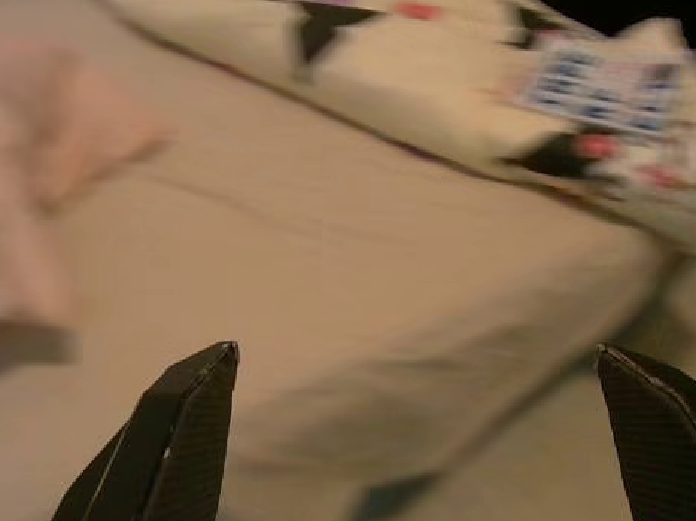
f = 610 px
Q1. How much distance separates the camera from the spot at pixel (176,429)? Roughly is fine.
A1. About 8 cm.

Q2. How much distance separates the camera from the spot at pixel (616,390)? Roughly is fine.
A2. About 10 cm.

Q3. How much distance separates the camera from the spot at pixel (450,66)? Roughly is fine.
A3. About 85 cm.

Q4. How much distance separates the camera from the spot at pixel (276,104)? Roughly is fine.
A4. About 85 cm.

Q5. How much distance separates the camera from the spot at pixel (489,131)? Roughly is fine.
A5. About 80 cm.

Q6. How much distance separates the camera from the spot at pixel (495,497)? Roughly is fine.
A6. About 90 cm.

